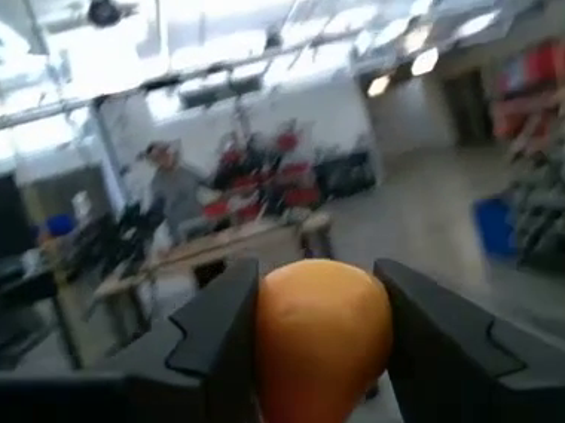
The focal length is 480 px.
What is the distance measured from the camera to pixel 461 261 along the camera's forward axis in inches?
150.99

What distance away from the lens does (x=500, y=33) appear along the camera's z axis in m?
5.350

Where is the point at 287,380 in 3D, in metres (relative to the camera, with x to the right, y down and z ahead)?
(0.001, 0.030, 0.085)

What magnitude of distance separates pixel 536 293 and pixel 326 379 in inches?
129.02

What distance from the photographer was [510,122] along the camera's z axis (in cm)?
324.4

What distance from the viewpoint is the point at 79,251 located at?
284.6cm

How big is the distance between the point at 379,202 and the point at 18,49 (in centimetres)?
408.1

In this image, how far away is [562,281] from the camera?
9.832ft

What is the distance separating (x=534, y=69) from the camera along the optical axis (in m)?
2.822

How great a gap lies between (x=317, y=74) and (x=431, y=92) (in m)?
1.428

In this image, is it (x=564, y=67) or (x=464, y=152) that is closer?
(x=564, y=67)

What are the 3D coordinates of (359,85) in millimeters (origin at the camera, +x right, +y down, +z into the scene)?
(884, -1467, 5559)

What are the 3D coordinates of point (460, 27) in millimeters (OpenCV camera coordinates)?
(1985, -2065, 5345)

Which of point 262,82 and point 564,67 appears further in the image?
point 262,82

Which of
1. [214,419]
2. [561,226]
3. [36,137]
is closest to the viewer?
[214,419]

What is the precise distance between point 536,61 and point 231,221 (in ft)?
6.982

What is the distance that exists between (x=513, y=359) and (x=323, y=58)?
5597 millimetres

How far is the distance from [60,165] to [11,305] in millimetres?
2396

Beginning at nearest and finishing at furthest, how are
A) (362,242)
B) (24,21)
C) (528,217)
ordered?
(528,217), (24,21), (362,242)

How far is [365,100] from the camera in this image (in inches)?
220.45

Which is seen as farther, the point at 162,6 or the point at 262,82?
the point at 262,82

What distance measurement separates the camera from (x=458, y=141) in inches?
226.51

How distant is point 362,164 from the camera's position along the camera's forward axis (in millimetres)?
5610
